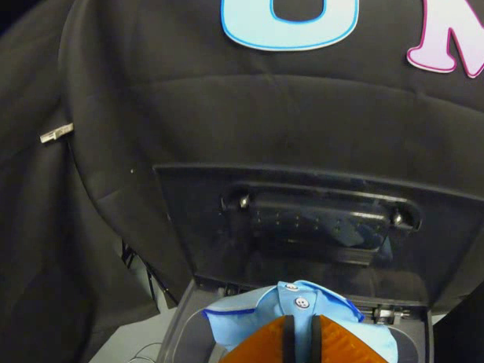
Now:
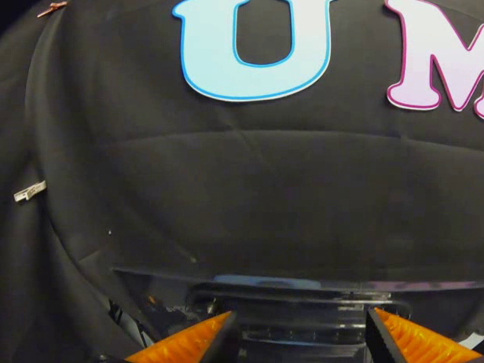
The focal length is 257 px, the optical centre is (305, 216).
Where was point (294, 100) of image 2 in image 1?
[322, 53]
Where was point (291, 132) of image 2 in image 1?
[318, 79]
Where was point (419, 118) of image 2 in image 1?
[435, 78]
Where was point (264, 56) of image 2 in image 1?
[297, 14]
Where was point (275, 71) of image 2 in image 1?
[306, 27]
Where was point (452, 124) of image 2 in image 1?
[465, 88]
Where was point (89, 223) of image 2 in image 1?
[113, 163]
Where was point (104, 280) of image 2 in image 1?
[121, 220]
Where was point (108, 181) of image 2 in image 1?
[137, 121]
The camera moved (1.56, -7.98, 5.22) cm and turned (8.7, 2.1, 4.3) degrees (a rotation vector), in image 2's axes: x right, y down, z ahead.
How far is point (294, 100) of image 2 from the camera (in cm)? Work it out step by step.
Match in image 1: (322, 53)
Lens distortion: too large to triangulate
Estimated depth: about 48.4 cm
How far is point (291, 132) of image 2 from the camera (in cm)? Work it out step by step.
Match in image 1: (318, 79)
Lens distortion: too large to triangulate
Estimated depth: about 52.4 cm
